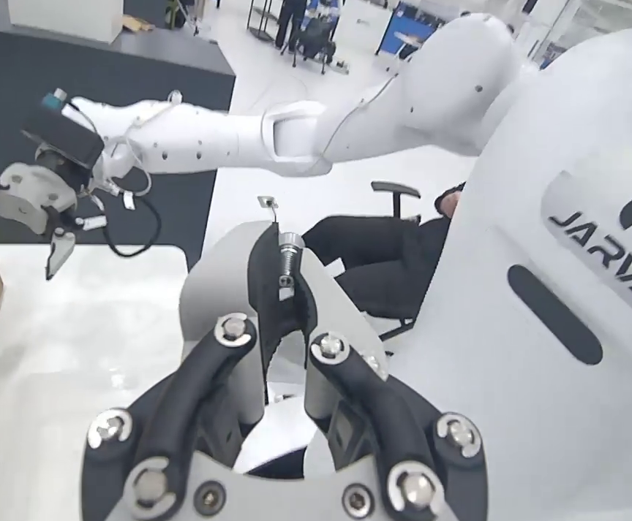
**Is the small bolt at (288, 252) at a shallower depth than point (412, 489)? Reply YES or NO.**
NO.

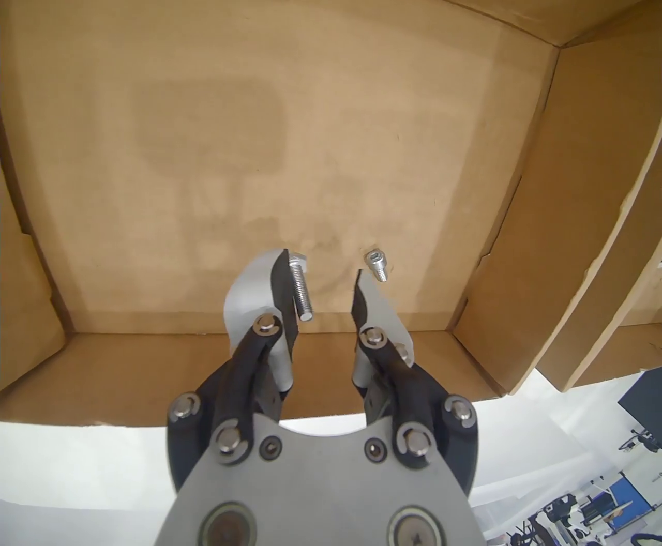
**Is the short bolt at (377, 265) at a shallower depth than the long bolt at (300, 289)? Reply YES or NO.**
NO.

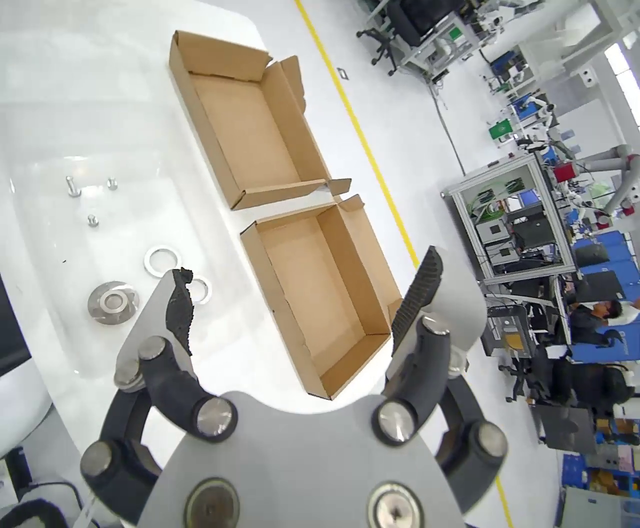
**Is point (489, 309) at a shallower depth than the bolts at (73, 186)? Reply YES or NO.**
NO.

